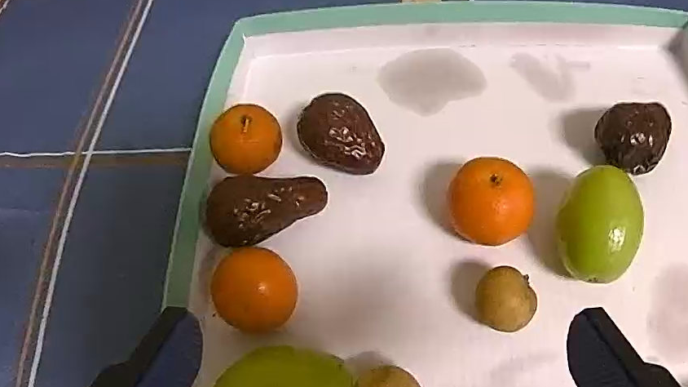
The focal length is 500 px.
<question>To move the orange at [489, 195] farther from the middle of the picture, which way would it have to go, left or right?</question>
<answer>Right</answer>
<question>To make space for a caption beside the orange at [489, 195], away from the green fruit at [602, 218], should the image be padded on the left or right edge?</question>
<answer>Left</answer>
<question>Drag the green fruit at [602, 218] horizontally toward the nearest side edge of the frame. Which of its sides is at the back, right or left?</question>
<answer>Left</answer>
